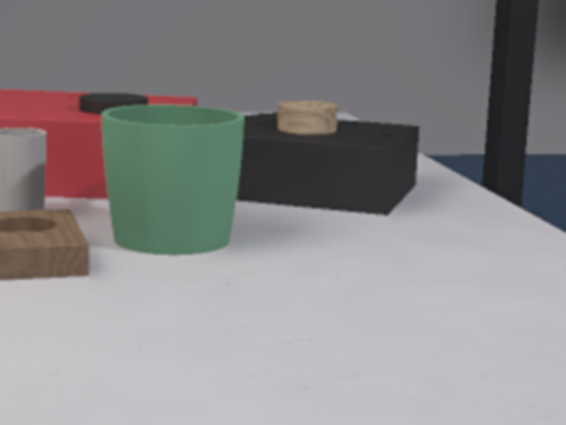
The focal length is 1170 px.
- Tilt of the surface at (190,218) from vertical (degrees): 7 deg
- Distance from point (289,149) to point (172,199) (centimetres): 15.3cm
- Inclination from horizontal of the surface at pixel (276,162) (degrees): 90 deg
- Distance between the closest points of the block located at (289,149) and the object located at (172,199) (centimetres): 4.2cm
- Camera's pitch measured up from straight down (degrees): 77 deg
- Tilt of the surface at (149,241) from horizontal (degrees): 82 deg
